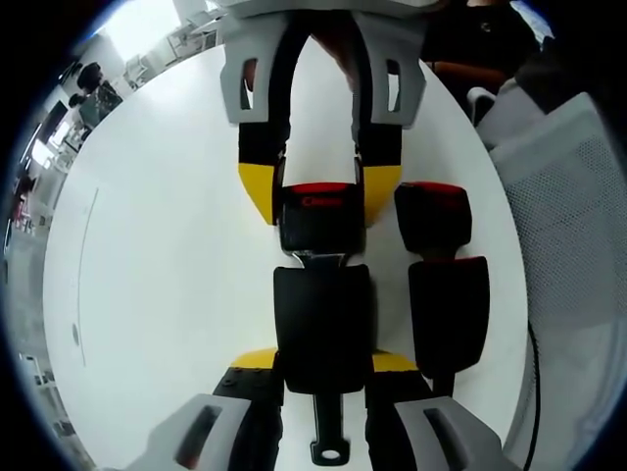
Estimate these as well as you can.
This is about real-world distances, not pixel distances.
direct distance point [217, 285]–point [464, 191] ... 190 mm
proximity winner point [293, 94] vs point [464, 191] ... Point [464, 191]
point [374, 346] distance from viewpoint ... 124 mm
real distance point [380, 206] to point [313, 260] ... 52 mm
